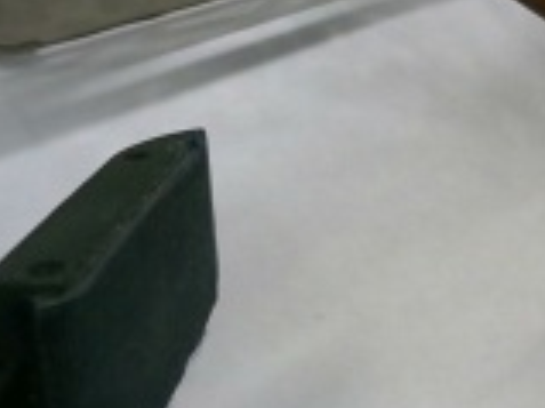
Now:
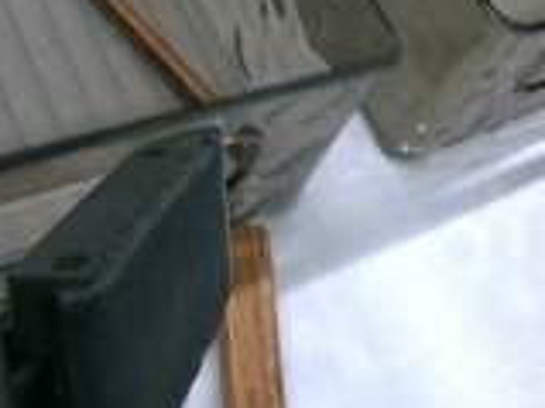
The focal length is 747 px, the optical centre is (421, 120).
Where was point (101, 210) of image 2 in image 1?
on the gripper
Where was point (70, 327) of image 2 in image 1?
on the gripper
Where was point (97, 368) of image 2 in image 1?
on the gripper
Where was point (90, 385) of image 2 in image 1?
on the gripper
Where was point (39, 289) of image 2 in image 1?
on the gripper
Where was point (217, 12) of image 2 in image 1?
out of view
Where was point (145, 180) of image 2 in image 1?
on the gripper
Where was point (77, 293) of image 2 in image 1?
on the gripper
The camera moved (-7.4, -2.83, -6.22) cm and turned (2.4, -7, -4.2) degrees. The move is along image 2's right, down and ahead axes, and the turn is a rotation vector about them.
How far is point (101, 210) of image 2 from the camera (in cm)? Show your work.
In image 1: it moves with the camera, so can't triangulate
Estimated depth ≈ 7.7 cm
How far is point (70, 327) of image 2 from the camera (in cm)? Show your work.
In image 1: it moves with the camera, so can't triangulate
Estimated depth ≈ 6.4 cm
